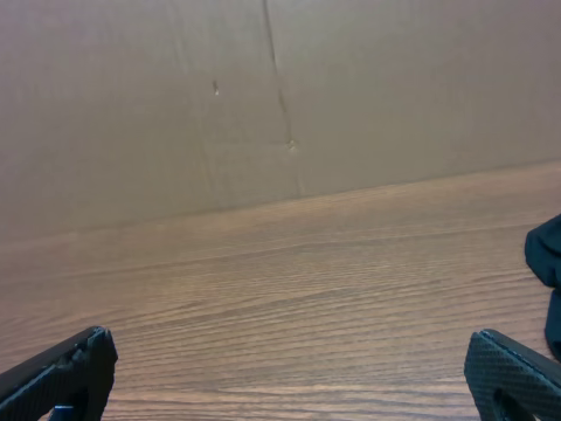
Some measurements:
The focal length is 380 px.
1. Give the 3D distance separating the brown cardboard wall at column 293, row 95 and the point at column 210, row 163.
The distance is about 181 mm.
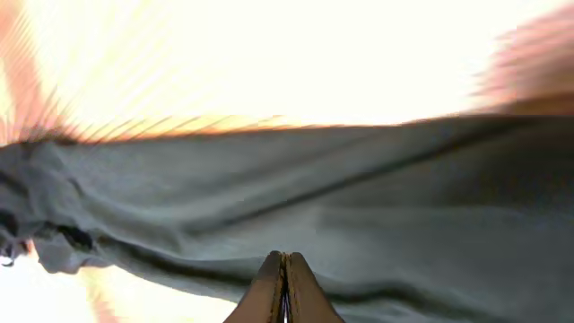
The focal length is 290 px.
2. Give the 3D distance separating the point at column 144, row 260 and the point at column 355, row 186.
The distance is about 238 mm.
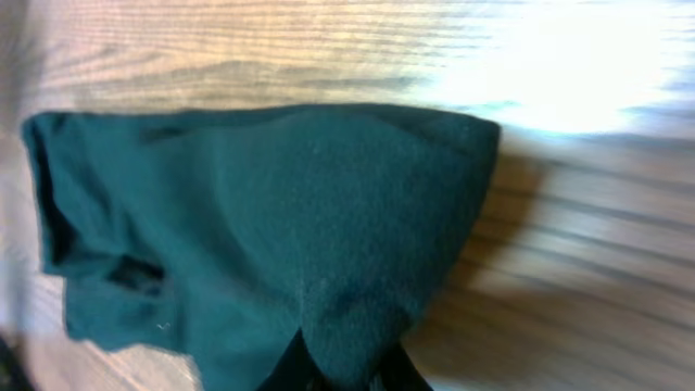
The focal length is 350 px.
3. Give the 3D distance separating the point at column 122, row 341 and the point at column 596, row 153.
The distance is about 360 mm.
